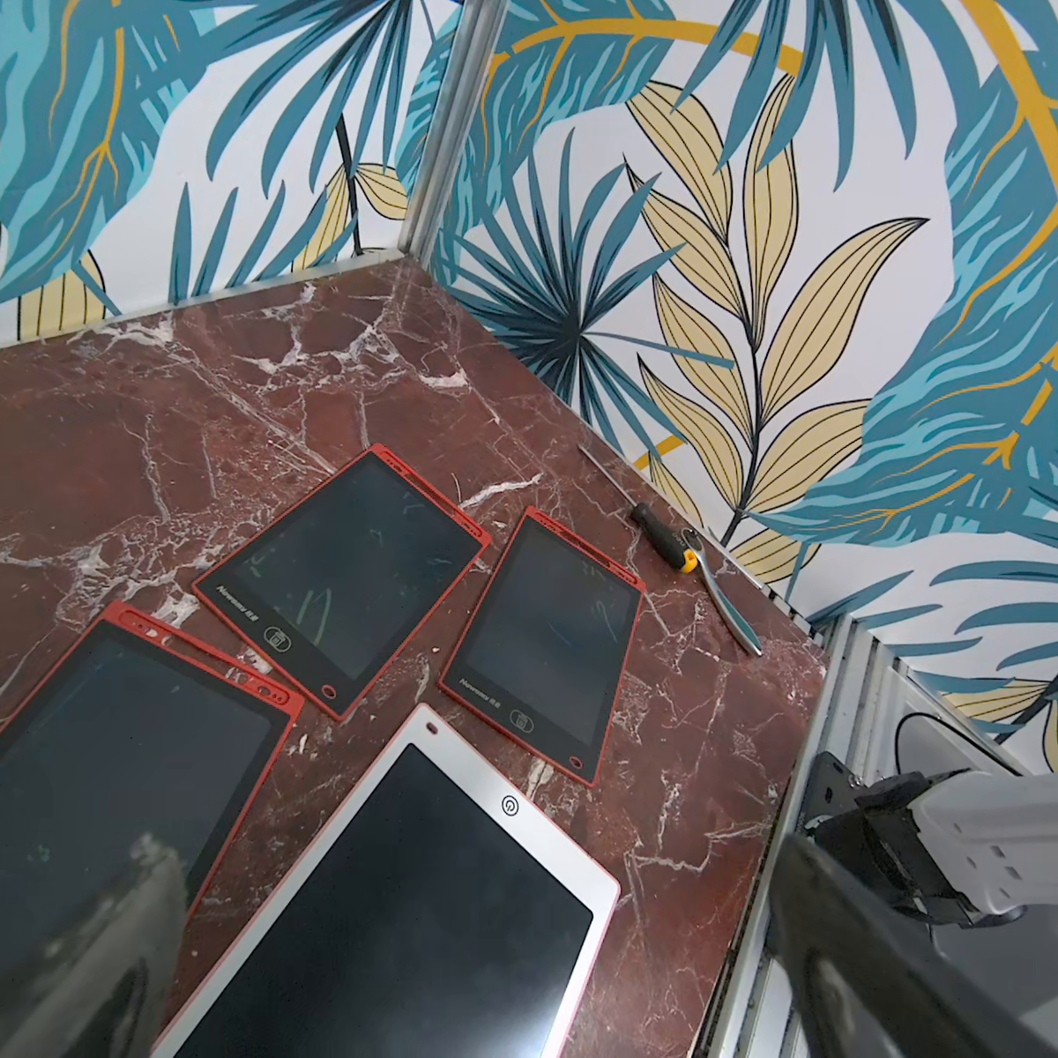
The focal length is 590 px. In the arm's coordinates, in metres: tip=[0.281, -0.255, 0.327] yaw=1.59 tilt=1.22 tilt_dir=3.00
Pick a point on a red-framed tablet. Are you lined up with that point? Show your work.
Red-framed tablet: at (345, 575)
Where the gripper would land if it went straight down: (250, 1016)
Offset right in the picture ≈ 0.011 m
Offset up in the picture ≈ 0.267 m
Picture right, in the arm's axes = (cos(yaw), sin(yaw)) = (cos(1.59), sin(1.59)) = (-0.019, 1.000)
Picture up, in the arm's axes = (-sin(yaw), cos(yaw)) = (-1.000, -0.019)
Move = offset right × picture right + offset up × picture up = 0.011 × (-0.019, 1.000) + 0.267 × (-1.000, -0.019) = (-0.267, 0.006) m
Goal = tip + move = (0.281, -0.255) + (-0.267, 0.006) = (0.014, -0.249) m
Length of the move = √((-0.267)² + 0.006²) = 0.267 m
Lined up (within 0.02 m)? 0.267 ≥ 0.02, so no
